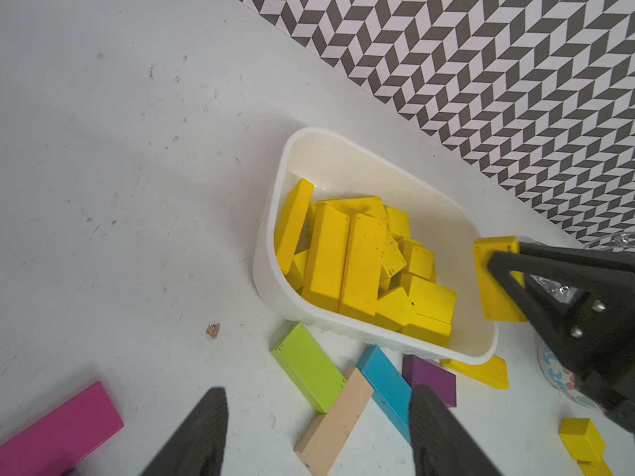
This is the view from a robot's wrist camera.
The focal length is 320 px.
sideways + vertical offset from gripper axis to the pink block located at (52,428)
Give it in mm. Roughly is fine. Answer: left by 135; down by 87
How far should you strafe to line up with the held block located at (491,298), in mm? Roughly is fine. Answer: right by 145
From the tips of the fingers, how far forward along the approach axis is the pink block located at (52,428), in mm? Roughly is fine. Answer: 41
